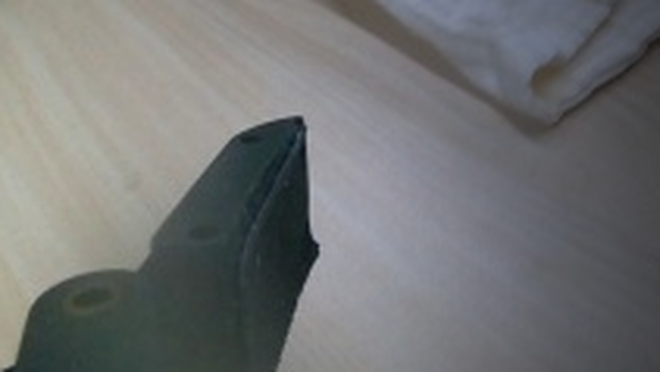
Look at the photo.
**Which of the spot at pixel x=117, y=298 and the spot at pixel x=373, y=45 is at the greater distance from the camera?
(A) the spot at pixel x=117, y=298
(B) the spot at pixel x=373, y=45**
B

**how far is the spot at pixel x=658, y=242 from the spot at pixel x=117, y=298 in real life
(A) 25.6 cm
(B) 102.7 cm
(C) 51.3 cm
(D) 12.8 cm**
D

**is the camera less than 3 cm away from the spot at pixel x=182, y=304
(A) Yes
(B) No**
B

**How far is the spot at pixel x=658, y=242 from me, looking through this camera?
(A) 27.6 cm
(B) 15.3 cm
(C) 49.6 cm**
B

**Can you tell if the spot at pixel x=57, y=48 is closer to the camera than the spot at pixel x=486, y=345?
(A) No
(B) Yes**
A

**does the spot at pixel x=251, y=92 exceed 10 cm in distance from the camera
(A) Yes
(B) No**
A

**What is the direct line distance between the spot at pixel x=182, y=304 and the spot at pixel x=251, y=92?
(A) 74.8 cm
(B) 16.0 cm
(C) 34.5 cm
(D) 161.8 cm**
B

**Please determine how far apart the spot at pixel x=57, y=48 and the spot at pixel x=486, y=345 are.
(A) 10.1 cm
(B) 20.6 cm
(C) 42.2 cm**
B

